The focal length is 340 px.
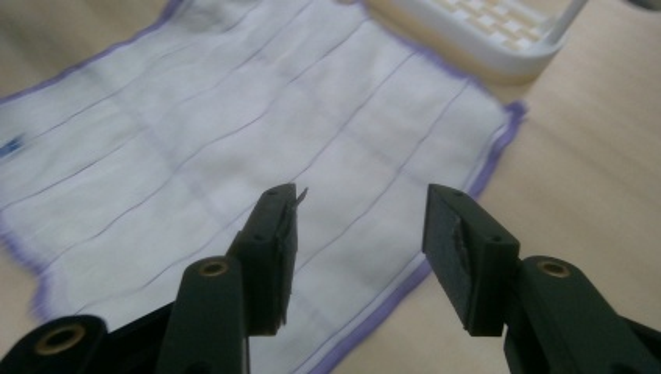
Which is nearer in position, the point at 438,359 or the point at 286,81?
the point at 438,359

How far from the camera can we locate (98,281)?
16.9 cm

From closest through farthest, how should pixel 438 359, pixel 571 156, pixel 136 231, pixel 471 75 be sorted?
pixel 438 359 → pixel 136 231 → pixel 571 156 → pixel 471 75

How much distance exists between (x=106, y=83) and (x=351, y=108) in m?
0.164

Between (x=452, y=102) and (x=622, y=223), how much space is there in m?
0.117

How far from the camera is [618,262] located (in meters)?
0.176

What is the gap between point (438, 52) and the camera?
241 mm

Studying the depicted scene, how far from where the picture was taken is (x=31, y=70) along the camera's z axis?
0.748ft

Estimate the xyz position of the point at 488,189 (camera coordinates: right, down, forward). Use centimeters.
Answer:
(9.1, 0.1, 19.4)

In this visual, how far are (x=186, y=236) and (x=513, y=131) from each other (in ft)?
0.668

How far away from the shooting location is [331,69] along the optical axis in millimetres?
232

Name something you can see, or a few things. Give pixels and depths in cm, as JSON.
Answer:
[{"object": "cloth", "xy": [234, 133], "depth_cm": 20.9}]

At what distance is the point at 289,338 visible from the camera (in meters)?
0.159

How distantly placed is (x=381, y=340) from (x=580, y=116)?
192mm

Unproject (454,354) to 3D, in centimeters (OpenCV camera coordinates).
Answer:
(5.8, 7.8, 15.7)

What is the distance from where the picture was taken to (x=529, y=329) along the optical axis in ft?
0.206

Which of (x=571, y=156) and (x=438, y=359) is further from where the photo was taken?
(x=571, y=156)

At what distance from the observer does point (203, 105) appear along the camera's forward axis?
218 millimetres
